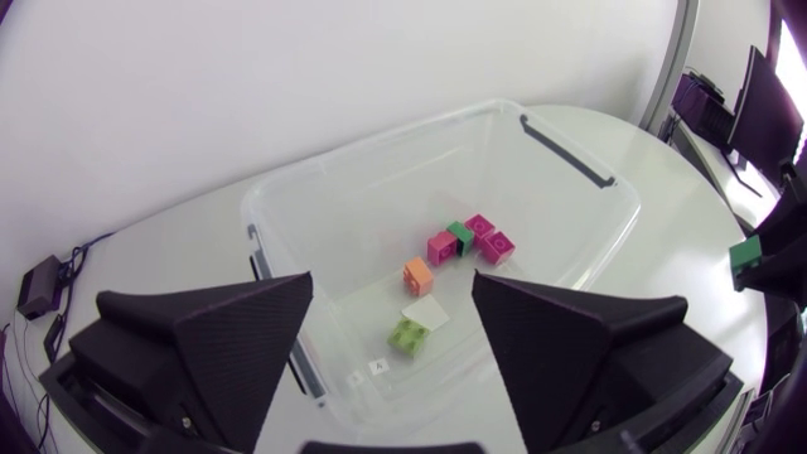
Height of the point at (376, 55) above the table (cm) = 16.3
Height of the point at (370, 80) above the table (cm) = 11.8
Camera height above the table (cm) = 30.8
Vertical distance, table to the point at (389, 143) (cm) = 17.0
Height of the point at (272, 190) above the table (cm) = 17.2
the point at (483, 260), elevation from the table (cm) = 0.0
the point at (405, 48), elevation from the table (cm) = 16.7
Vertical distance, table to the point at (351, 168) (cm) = 16.1
